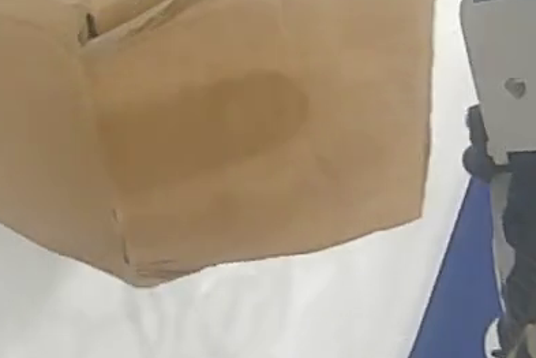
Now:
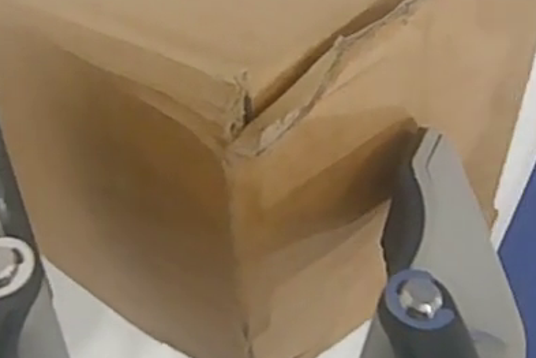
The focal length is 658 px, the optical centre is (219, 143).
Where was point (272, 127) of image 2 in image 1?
[112, 39]
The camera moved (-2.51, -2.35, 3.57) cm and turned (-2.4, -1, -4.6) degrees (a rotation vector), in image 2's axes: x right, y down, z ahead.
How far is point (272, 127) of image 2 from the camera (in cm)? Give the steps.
In image 1: (112, 39)
Lens distortion: small
With the camera's turn undone = (112, 39) rotated by (2.4, 1, 4.6) degrees = (133, 3)
Shift in x = 133 - 272 = -139 px
Pixels from centre = 133 - 219 = -86 px
Depth = (focal length * move right - pixels from centre * move ahead) / shift = (658 * (-2.51) - (-86) * 3.57) / (-139) = (-1651.58 - (-307.02)) / (-139) = -1344.56 / (-139) = 9.7 cm
